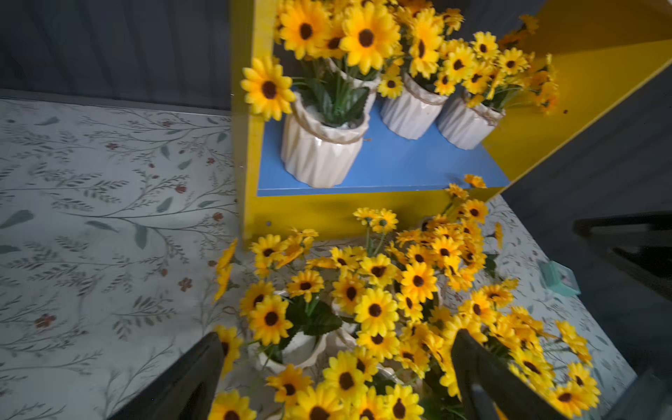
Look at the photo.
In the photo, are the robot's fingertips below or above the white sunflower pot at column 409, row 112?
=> Below
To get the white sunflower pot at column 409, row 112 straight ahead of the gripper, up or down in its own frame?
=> Up
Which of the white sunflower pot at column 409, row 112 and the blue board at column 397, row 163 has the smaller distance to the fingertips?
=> The blue board
